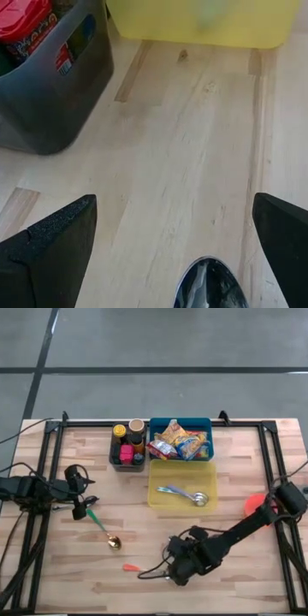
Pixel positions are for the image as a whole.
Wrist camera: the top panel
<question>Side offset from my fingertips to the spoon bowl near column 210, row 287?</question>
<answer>1.8 cm to the right</answer>
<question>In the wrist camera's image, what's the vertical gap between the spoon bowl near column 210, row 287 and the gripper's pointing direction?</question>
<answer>4.6 cm down</answer>
